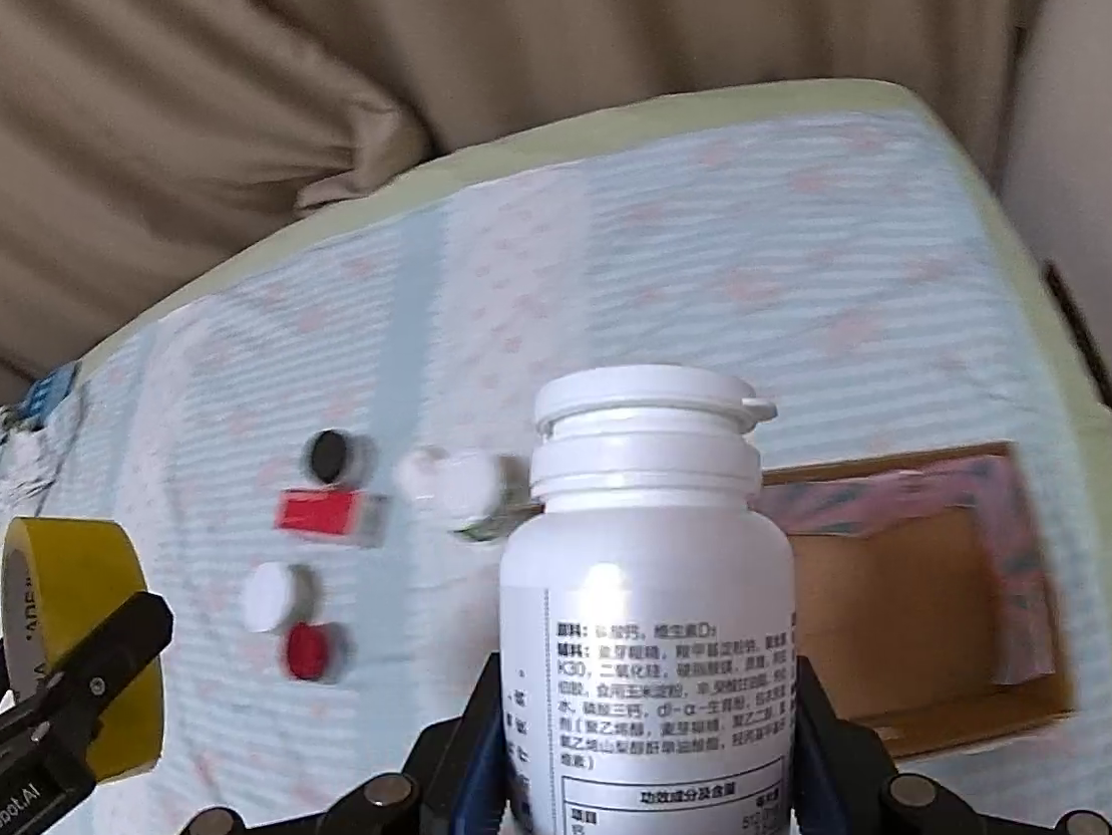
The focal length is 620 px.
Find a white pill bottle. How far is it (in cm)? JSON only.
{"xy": [644, 704], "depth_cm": 8.0}
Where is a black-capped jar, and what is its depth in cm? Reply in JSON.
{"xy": [333, 455], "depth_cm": 51.6}
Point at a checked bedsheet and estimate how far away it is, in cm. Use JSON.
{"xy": [644, 252], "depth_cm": 54.9}
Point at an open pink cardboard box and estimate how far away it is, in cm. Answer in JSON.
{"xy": [924, 623], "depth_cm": 38.6}
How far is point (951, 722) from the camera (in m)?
0.32
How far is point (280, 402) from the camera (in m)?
0.60
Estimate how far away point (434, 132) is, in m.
0.72
